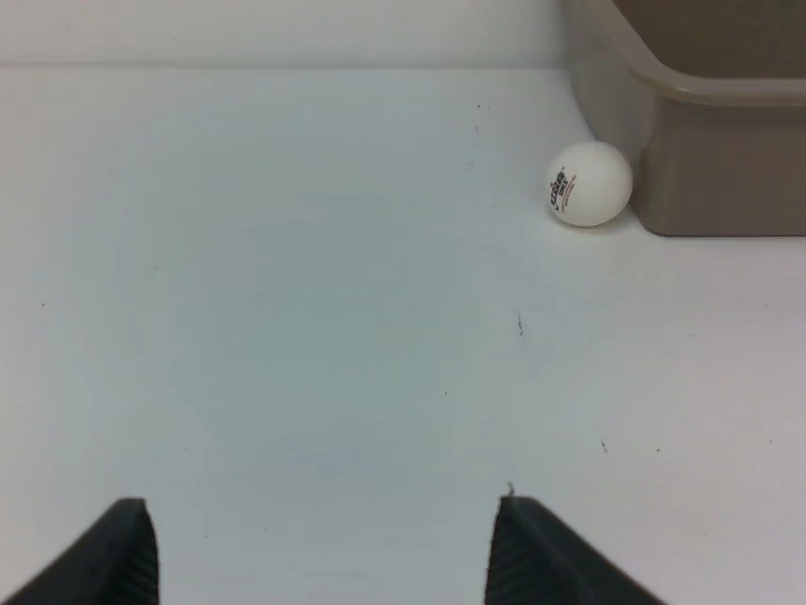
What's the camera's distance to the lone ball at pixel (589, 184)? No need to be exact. 39 centimeters
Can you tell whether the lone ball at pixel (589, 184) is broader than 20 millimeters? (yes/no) yes
